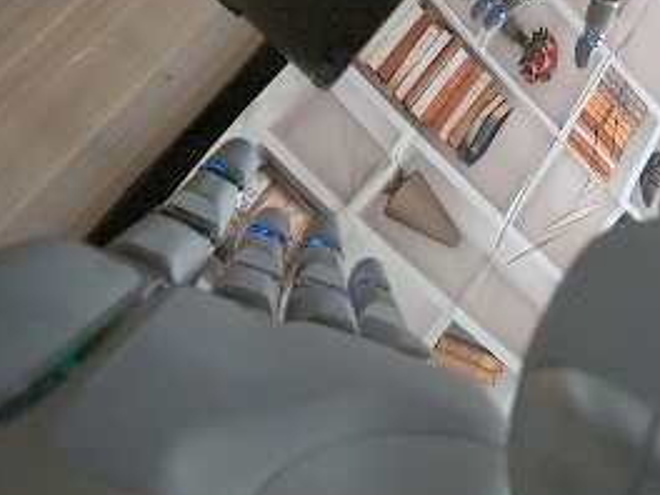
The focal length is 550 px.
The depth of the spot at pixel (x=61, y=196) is 50.5 cm.
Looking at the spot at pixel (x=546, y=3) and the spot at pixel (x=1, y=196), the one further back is the spot at pixel (x=546, y=3).
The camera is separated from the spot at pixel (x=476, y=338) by 82.0 cm.
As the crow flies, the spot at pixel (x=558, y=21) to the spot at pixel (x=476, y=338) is 51.1 cm.
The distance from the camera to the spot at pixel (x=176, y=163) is 76.8 cm.
